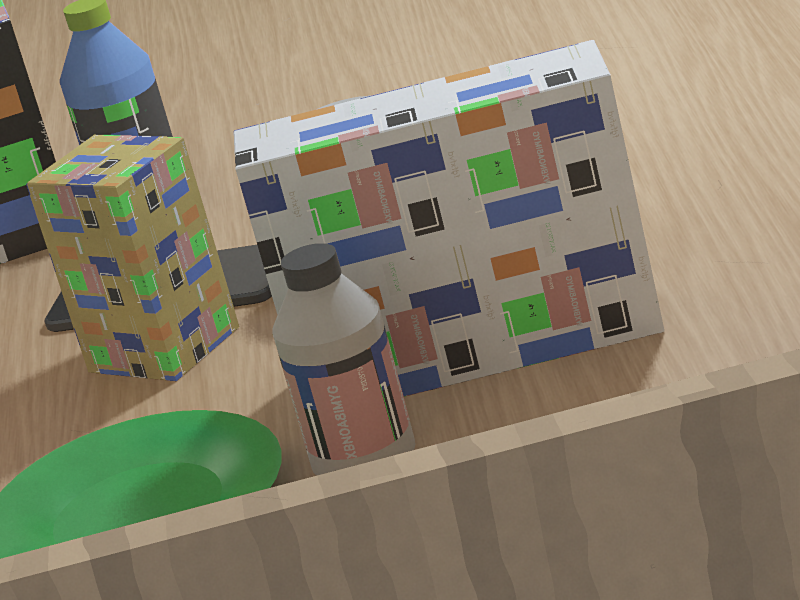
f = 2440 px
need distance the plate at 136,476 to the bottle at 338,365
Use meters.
approx 0.16m

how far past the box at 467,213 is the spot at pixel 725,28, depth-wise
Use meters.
Roughly 0.44m.

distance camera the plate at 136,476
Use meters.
The plate at 136,476 sits about 1.37m away.

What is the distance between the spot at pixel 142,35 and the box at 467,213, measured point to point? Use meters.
0.81m

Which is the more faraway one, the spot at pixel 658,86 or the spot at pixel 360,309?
The spot at pixel 658,86 is farther.

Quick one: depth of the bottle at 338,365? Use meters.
That's 1.29m.

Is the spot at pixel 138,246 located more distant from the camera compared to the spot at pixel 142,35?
no

